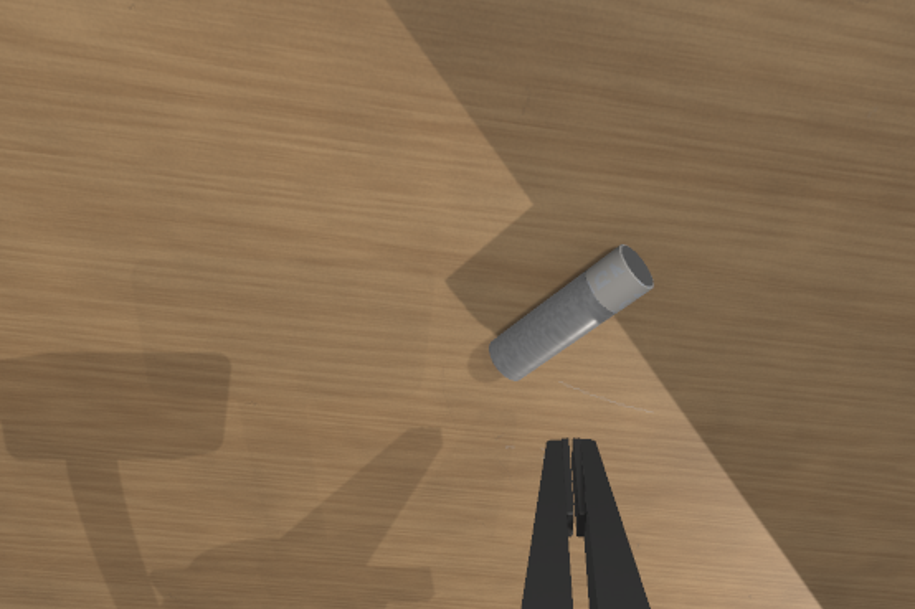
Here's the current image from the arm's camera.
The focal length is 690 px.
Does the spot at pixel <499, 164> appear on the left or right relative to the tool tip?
left

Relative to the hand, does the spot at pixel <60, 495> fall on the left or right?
left

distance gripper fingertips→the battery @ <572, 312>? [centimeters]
4.5

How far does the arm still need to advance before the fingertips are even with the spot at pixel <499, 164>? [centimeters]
5.8

